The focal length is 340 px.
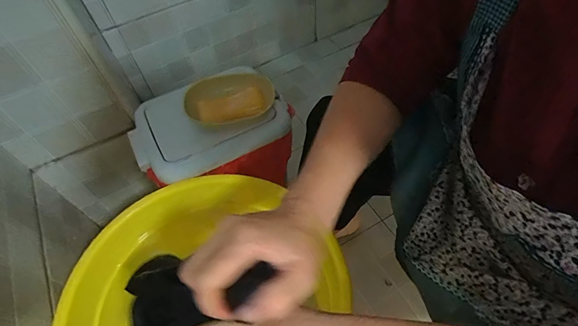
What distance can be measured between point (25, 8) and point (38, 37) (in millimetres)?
37

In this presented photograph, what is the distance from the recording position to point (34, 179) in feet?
2.11

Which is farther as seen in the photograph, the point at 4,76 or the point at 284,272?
the point at 4,76

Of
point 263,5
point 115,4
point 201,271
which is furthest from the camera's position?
point 263,5

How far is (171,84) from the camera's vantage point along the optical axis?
3.646 feet

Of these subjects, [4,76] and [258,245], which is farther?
[4,76]

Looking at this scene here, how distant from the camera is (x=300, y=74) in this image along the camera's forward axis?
1.28 m

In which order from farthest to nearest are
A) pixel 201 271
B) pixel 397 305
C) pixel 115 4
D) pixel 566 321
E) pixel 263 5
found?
pixel 263 5 → pixel 115 4 → pixel 397 305 → pixel 566 321 → pixel 201 271

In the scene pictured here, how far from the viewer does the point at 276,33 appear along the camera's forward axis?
119.4cm

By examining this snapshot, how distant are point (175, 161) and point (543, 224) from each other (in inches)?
19.00

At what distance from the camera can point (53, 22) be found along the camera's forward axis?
52.0cm

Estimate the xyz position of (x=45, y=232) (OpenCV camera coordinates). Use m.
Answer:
(-0.398, 0.113, 0.561)

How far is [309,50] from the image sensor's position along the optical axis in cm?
128.3

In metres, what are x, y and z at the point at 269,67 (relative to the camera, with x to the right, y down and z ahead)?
(-0.071, -0.347, 1.247)

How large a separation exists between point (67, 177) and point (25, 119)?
0.16 meters

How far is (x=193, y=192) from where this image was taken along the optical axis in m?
0.55

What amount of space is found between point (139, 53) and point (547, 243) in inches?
40.56

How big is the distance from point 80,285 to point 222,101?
34.6cm

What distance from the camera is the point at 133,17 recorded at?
91.8cm

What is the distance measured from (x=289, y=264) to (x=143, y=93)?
0.98 metres

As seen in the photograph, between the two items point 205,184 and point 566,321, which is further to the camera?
point 205,184

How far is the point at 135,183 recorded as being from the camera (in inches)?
30.71

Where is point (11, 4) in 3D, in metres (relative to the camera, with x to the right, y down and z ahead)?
(-0.370, -0.212, 0.460)
